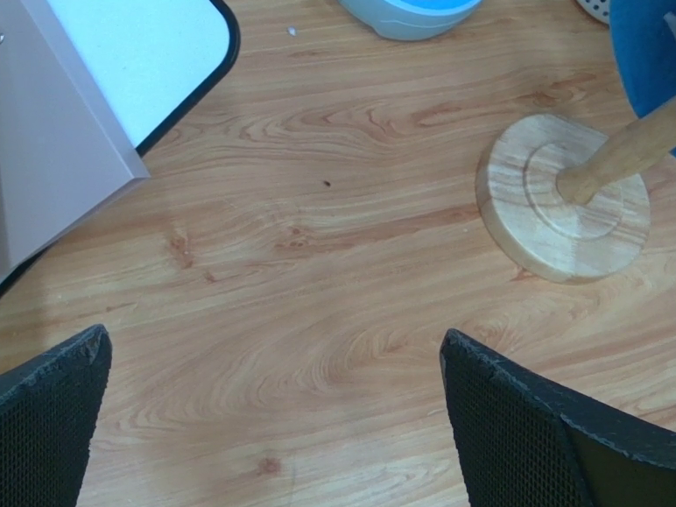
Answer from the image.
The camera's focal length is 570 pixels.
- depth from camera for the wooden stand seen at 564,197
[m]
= 0.498
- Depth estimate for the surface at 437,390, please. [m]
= 0.442
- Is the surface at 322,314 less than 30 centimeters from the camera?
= Nope.
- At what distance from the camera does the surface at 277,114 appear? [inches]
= 19.1
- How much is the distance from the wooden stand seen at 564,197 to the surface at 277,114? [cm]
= 25.1
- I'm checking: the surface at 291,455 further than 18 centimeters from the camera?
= Yep.
